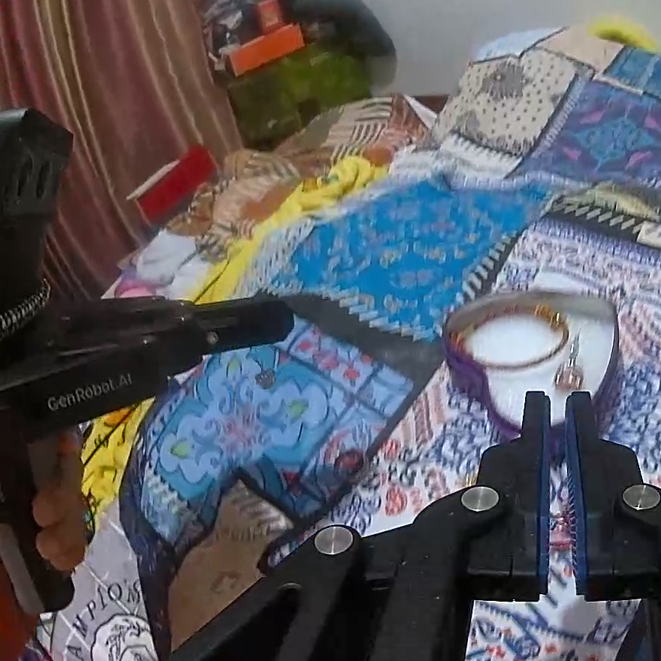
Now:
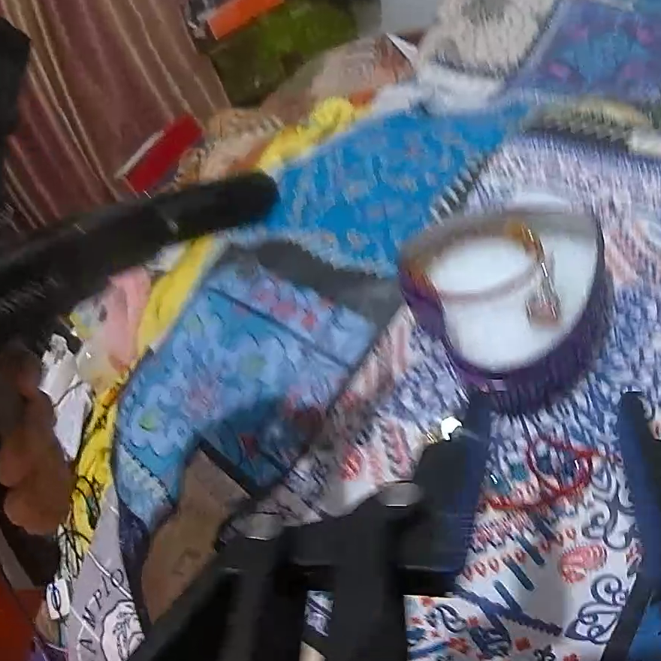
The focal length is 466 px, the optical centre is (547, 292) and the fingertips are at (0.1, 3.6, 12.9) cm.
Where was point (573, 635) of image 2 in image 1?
[592, 640]
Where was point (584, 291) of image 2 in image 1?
[603, 367]
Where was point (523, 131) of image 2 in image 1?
[545, 217]
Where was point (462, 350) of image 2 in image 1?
[500, 410]
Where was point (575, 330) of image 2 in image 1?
[595, 398]
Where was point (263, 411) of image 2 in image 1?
[304, 451]
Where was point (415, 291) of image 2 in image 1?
[457, 358]
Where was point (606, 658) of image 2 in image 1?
[620, 658]
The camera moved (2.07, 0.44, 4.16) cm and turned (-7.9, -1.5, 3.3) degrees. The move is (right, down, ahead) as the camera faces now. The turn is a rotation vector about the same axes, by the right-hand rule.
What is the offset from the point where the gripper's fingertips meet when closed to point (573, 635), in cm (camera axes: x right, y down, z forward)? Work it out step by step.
Same point in image 1: (592, 640)
Lens distortion: too large to triangulate
Depth ~ 12.1 cm
Right of the camera ~ 0.8 cm
Down from the camera ~ 11.1 cm
From the fingertips = (right, down, depth) - fingertips = (0.8, 11.1, 12.1) - (0.1, 3.6, 12.9) = (0.7, 7.5, -0.8) cm
Is that point where the fingertips would close? no
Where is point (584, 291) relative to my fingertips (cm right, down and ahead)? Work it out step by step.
Same point in image 1: (603, 367)
Lens distortion: small
With the camera's turn undone = (603, 367) rotated by (7.9, 1.5, -3.3) degrees = (617, 299)
Parallax in x = 617 - 584 = 33 px
Pixels from centre = 617 - 547 = 70 px
Depth = (focal length * move right - pixels from centre * move ahead) / parallax = (466 * 2.07 - 70 * 4.16) / 33 = (964.62 - 291.2) / 33 = 673.42 / 33 = 20.4 cm
Right of the camera = (x - centre x) * depth / focal length = (584 - 547) * 20.4 / 466 = 1.6 cm
Down from the camera = (y - centre y) * depth / focal length = (291 - 292) * 20.4 / 466 = 0.0 cm
From the fingertips = (right, down, depth) - fingertips = (1.6, 0.0, 20.4) - (0.1, 3.6, 12.9) = (1.5, -3.6, 7.5) cm
Is that point where the fingertips would close? no
